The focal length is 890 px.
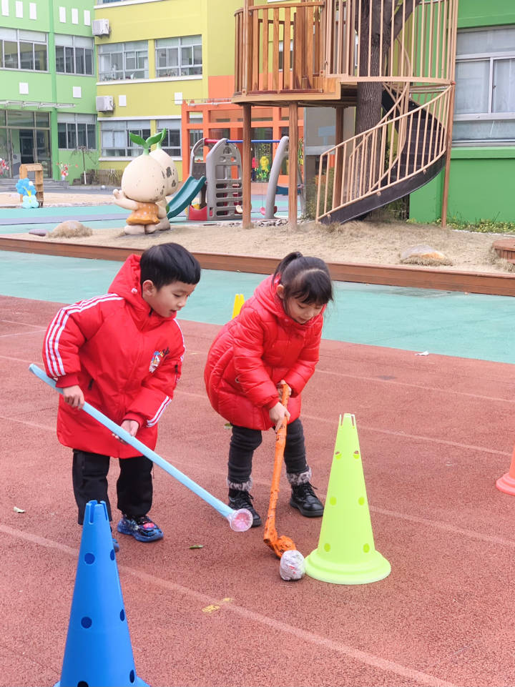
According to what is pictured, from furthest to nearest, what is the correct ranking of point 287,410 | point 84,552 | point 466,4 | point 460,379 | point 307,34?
point 466,4 > point 307,34 > point 460,379 > point 287,410 > point 84,552

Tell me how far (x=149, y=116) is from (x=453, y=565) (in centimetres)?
4782

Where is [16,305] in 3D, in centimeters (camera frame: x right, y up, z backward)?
(-268, 42, -991)

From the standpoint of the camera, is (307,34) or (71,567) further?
(307,34)

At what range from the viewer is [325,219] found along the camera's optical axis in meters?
14.3

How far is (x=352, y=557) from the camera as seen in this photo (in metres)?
3.41

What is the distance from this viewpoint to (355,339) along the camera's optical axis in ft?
26.6

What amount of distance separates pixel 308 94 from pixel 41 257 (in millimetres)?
5288

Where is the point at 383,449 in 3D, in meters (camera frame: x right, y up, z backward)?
(0.70, -0.59, -4.99)

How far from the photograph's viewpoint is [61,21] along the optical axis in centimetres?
4984

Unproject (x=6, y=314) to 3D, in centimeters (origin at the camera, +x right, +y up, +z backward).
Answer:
(-264, 31, -937)

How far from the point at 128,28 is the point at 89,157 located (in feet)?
24.6

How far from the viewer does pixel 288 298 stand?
3.58 m

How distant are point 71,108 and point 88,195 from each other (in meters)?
15.5

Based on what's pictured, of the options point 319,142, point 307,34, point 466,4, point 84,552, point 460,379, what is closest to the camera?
point 84,552

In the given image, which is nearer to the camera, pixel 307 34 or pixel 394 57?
pixel 307 34

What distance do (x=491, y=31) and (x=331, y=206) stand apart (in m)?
4.64

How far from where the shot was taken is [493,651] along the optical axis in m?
2.81

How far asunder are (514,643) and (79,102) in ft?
170

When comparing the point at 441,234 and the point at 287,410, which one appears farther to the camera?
the point at 441,234

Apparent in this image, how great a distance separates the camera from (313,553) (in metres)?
3.50

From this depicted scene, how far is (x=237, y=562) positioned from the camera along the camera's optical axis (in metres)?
3.51

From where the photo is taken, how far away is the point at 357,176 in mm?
13906
